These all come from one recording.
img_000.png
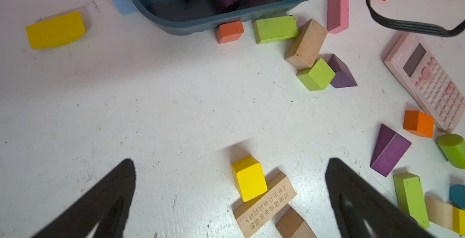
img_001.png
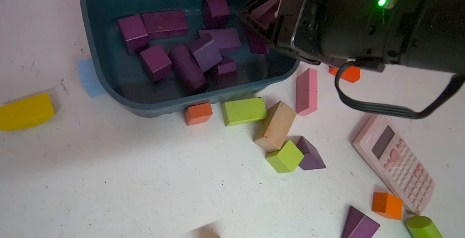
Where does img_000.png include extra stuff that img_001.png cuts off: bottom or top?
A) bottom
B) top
A)
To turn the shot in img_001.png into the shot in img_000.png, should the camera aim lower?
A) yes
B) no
A)
